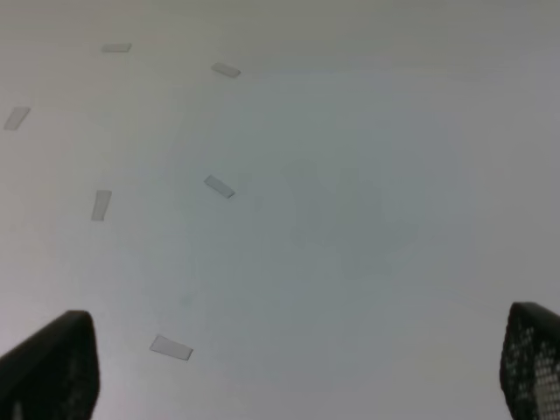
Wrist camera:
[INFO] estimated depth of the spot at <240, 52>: 55 cm
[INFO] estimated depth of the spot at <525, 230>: 40 cm
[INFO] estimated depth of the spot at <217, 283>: 40 cm
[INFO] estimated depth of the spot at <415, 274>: 39 cm
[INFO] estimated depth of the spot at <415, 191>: 43 cm
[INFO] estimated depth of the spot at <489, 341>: 35 cm
